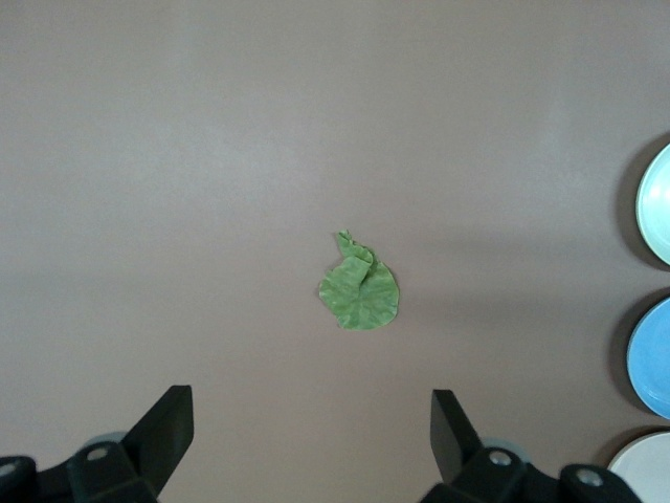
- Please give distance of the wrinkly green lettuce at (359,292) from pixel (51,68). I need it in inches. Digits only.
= 21.2
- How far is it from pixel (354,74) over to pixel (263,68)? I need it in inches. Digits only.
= 4.9
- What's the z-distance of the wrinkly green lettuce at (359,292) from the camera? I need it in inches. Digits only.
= 23.0
